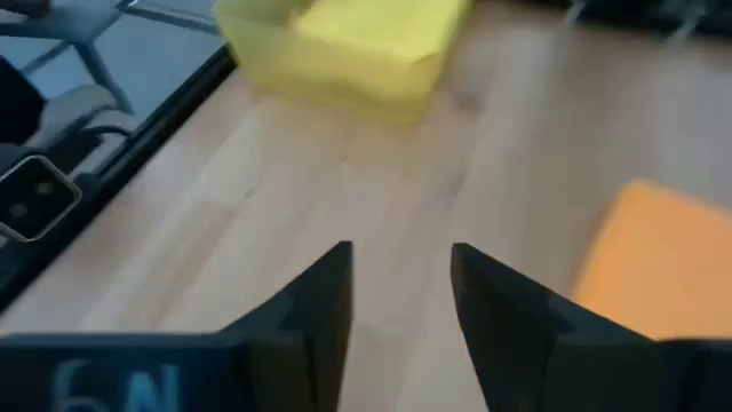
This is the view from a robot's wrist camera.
[request] The spot at column 526, row 251 vs the spot at column 611, row 141, which is nearer the lens?
[reply] the spot at column 526, row 251
[request] Depth estimate for the spot at column 554, row 136, please.
[reply] approx. 307 millimetres
[request] What's the depth of the spot at column 463, row 133 in this frame?
[reply] approx. 309 millimetres
[request] What's the range from the camera to the spot at column 535, row 246?
[reply] approx. 249 millimetres
